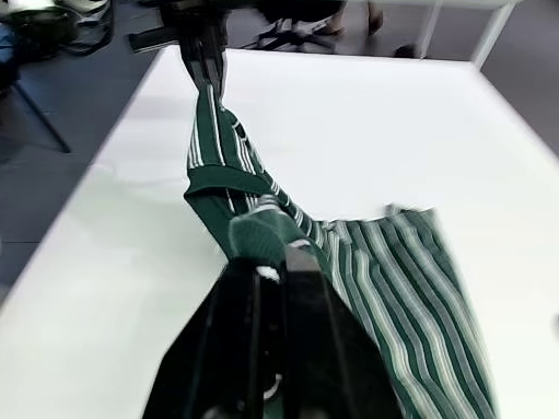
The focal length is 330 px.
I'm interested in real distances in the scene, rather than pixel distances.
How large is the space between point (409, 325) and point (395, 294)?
34 mm

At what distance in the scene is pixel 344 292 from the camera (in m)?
0.342

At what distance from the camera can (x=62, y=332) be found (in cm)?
30.7

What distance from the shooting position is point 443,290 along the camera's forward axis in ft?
1.142

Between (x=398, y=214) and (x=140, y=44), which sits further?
(x=398, y=214)

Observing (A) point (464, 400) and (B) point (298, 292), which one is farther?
(A) point (464, 400)

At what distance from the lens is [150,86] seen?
0.634 m

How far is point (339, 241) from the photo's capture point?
1.290 feet

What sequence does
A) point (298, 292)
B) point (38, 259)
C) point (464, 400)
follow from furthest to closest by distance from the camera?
point (38, 259) > point (464, 400) > point (298, 292)

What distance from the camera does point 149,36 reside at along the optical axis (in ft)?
0.992

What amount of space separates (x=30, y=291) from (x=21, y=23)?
28.3cm

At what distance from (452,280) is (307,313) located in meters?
0.351

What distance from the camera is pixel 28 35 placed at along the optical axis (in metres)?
0.368

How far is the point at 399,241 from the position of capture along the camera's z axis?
39.7cm

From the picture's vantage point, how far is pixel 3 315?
32.4 centimetres

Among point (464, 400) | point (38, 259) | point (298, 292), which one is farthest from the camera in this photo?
point (38, 259)

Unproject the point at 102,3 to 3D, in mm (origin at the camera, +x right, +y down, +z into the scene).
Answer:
(-203, -235, 389)

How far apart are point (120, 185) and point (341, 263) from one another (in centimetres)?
30.5

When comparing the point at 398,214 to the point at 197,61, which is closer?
the point at 197,61

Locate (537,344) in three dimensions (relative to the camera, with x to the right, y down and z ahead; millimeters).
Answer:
(251, 131, 315)

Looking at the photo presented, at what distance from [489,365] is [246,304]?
0.328m

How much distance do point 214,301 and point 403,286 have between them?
0.322 metres

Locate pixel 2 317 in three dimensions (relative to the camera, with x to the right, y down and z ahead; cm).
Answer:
(-27.0, 10.6, 32.4)
